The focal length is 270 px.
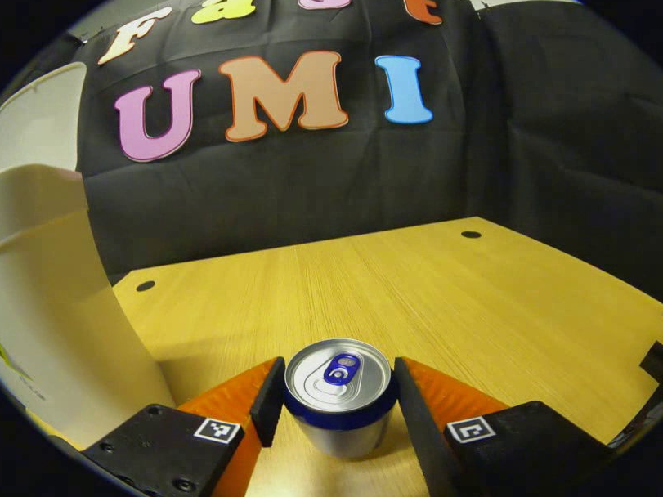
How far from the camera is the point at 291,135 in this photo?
64.6cm

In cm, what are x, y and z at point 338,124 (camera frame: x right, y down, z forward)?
(1.7, -39.3, 64.9)

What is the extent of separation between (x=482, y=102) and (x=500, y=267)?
62.4cm

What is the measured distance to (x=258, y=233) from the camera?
0.756m

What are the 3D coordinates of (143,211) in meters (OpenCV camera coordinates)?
(-0.581, -0.127, 0.639)

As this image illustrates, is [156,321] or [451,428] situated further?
[156,321]

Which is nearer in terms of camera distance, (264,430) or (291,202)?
(264,430)

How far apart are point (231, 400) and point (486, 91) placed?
995 millimetres

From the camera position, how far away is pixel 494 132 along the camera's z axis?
0.651 m

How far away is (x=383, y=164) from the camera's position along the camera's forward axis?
0.709 m

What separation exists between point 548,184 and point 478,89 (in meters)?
0.410

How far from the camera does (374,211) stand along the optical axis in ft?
2.551

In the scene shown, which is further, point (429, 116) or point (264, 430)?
point (429, 116)

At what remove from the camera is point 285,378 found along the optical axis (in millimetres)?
119

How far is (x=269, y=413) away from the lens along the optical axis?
97 mm

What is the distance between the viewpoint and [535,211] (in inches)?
23.57

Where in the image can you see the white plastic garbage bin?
(40, 310)

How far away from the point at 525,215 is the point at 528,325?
54.3 centimetres
